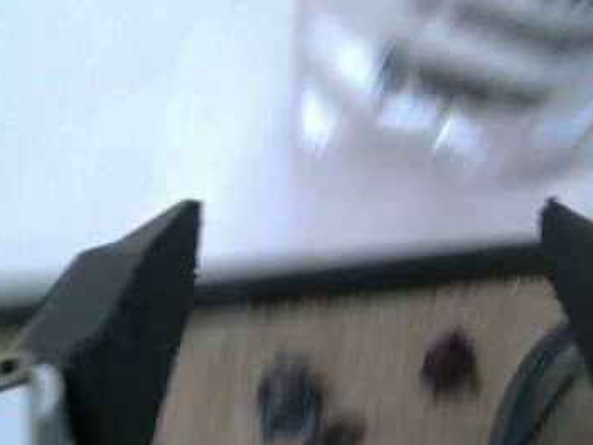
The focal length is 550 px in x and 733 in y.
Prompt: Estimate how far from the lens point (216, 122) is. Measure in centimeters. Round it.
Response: 41 cm

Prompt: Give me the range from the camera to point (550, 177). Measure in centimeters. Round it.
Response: 50 cm

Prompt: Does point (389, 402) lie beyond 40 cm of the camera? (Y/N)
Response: Y

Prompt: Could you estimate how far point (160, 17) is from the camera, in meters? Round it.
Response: 0.35 m

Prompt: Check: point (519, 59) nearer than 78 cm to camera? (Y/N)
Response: Y

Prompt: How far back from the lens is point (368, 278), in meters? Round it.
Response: 0.55 m

